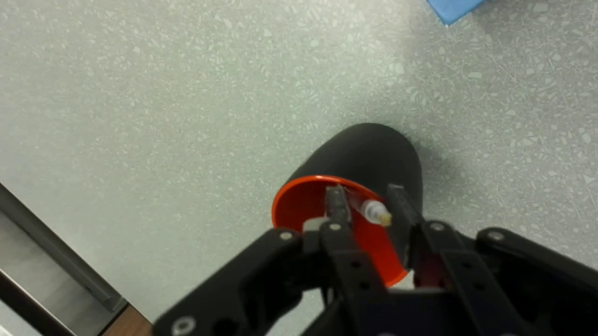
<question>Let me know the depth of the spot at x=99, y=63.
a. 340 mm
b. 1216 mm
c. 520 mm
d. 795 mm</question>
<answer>a</answer>
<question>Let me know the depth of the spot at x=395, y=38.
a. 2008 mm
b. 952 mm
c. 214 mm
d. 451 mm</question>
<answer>c</answer>
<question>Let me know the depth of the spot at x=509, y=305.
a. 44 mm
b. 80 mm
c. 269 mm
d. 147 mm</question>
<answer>b</answer>
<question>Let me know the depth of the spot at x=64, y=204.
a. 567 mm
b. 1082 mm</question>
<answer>a</answer>
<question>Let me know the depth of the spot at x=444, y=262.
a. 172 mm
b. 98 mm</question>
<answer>b</answer>
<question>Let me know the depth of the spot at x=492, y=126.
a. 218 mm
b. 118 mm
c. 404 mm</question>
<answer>a</answer>
